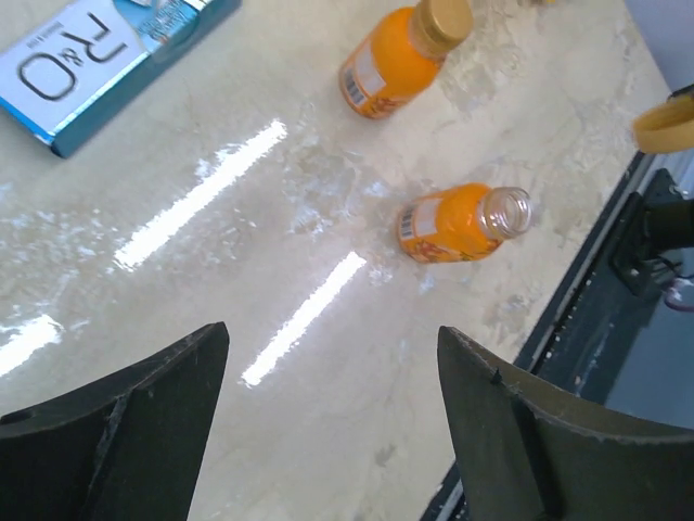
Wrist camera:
> Straight-line check: does the blue-and-white box at (78, 70) lie within 340 mm of the fingertips?
yep
> If the bottle cap at (441, 24) were picked up and set down at the blue-and-white box at (78, 70), which way would it have moved across the image: left or right?
left
